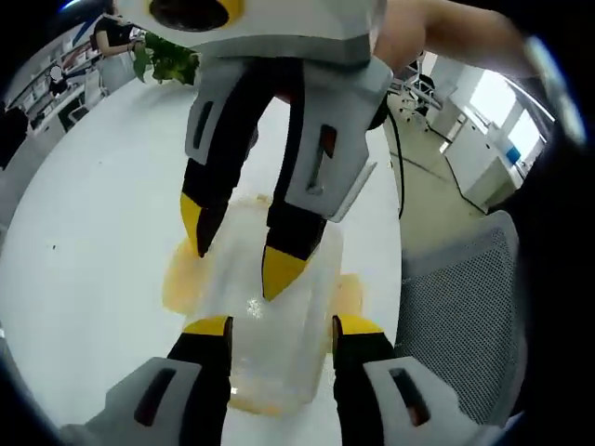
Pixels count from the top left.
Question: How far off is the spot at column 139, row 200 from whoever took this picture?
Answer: around 23.6 cm

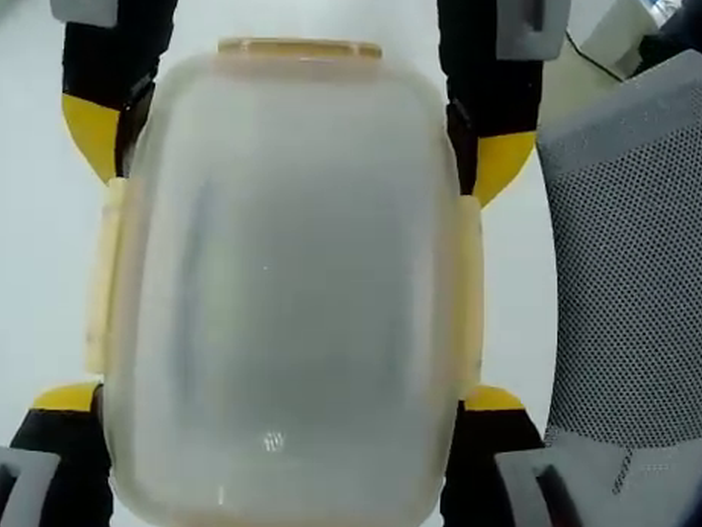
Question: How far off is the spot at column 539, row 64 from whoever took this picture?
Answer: around 6.7 cm

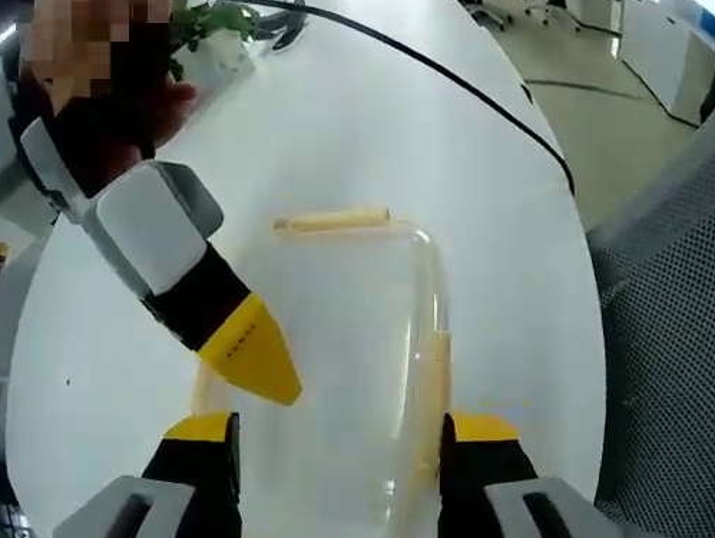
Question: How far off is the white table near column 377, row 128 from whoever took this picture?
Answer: around 29.2 cm

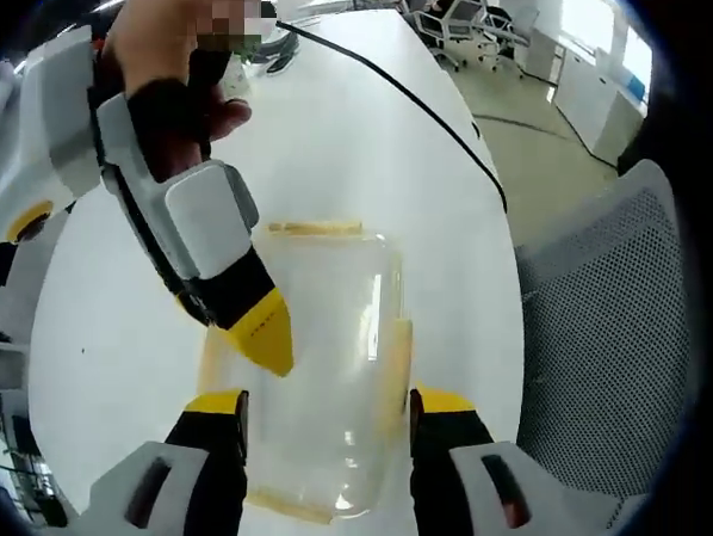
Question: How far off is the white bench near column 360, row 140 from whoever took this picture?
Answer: around 29.3 cm

